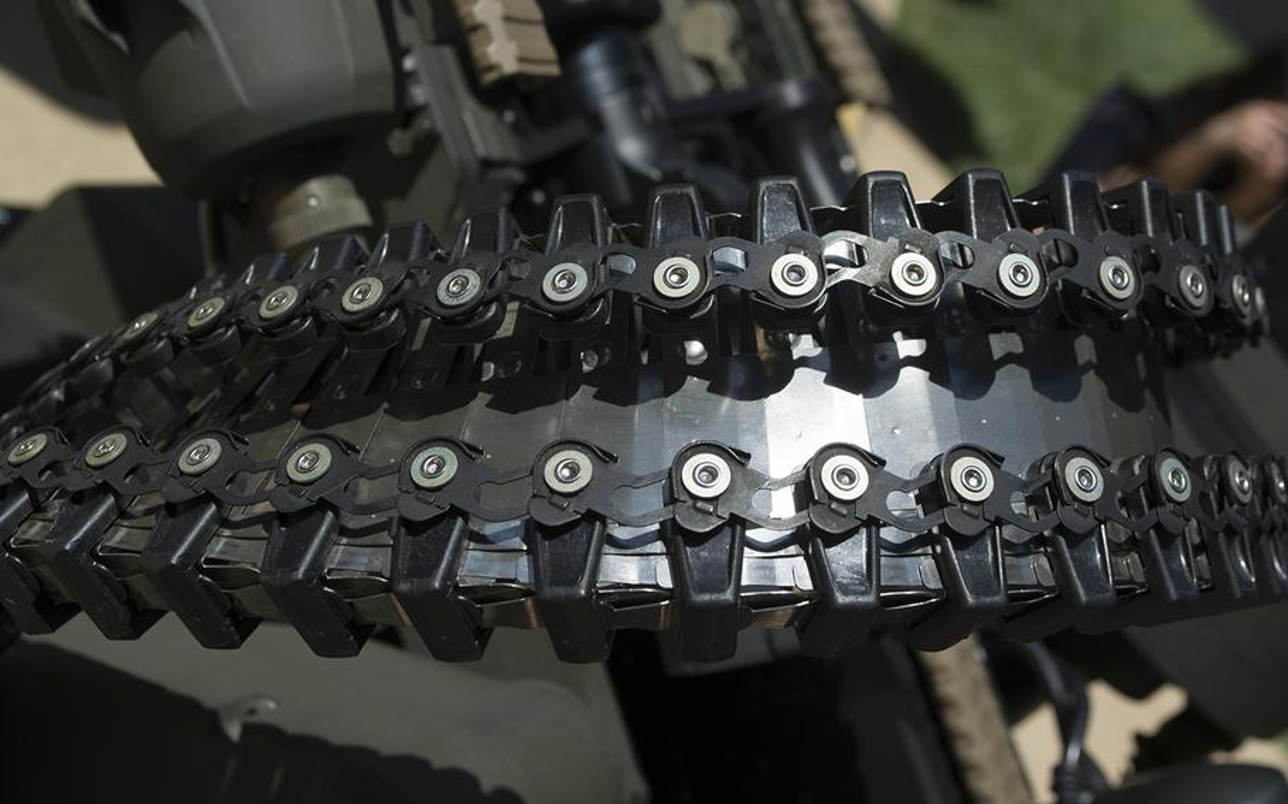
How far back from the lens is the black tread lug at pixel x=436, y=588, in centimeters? Relative to the camera, the black tread lug at pixel x=436, y=588 sits at a depth of 60.3 cm.
